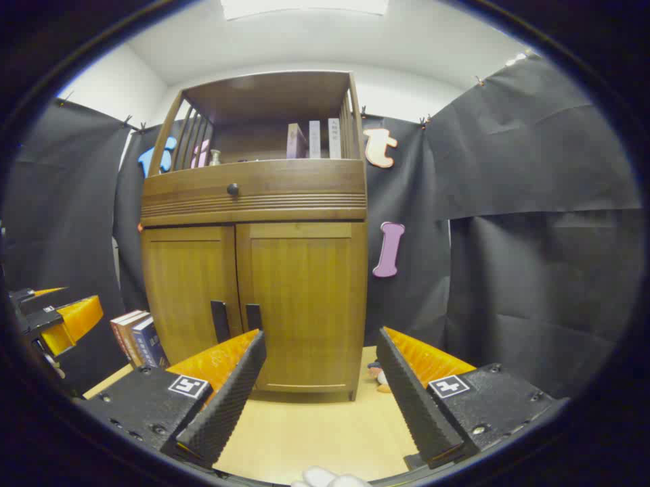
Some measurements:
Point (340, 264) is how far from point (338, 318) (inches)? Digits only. 5.7
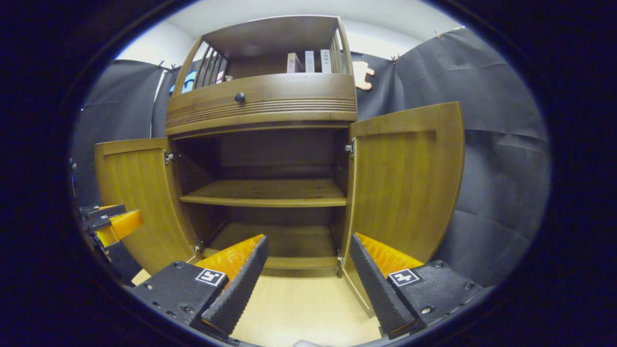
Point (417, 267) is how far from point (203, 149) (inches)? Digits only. 30.4
